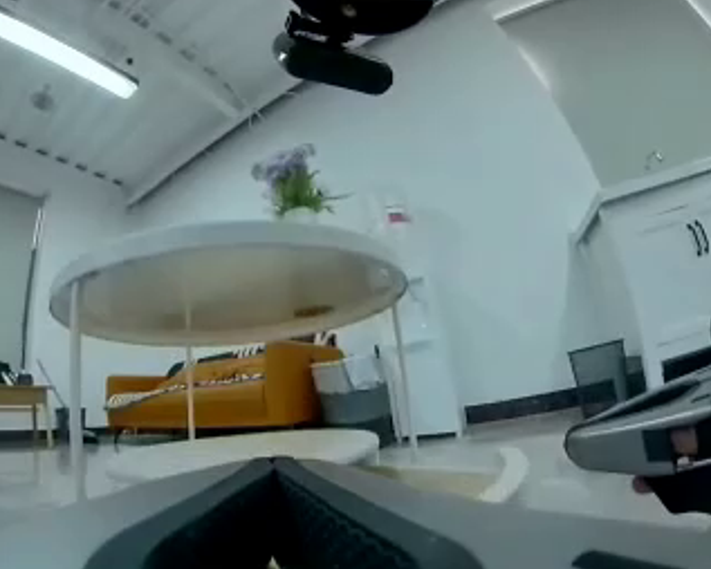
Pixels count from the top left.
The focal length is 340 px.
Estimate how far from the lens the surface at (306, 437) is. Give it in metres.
Roughly 0.61 metres

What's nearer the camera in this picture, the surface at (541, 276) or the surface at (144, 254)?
The surface at (144, 254)

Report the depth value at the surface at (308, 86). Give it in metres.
Roughly 2.70 metres

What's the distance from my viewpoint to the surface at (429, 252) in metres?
Roughly 2.04 metres

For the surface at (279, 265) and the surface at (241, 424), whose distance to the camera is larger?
The surface at (241, 424)

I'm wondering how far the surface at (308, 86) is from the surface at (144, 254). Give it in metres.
Roughly 2.96 metres

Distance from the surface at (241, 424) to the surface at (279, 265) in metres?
Roughly 1.39 metres

